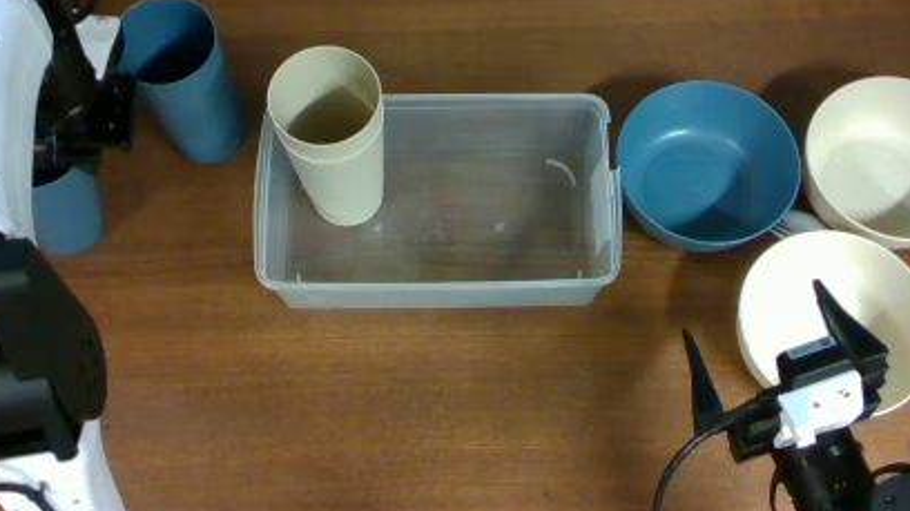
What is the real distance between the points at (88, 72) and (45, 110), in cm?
4.0
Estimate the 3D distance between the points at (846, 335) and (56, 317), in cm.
52.1
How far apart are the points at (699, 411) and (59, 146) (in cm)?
50.4
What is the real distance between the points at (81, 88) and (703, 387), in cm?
49.0
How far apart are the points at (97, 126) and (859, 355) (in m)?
0.577
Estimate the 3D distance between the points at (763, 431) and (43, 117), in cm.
55.2
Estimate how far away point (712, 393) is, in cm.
72.0
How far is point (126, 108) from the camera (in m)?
0.777
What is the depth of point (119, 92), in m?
0.783
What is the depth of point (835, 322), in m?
0.729
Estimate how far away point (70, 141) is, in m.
0.759
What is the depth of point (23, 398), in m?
0.532
